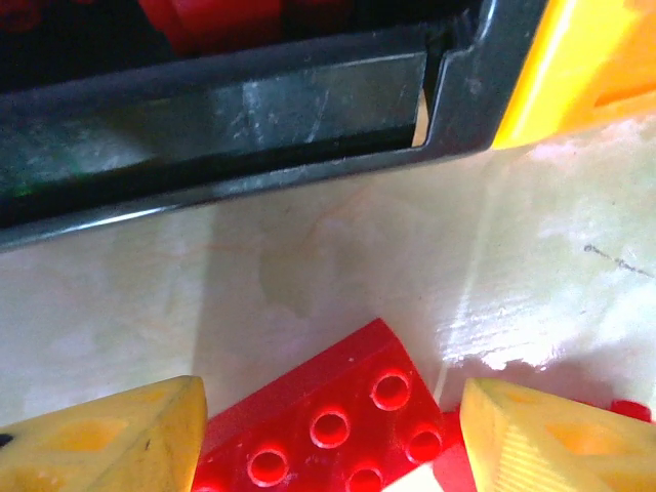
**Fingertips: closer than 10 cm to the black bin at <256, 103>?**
Yes.

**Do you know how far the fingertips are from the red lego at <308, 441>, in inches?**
0.6 in.

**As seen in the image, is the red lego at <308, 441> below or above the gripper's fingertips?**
Below.

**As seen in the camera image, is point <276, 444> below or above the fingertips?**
Below.

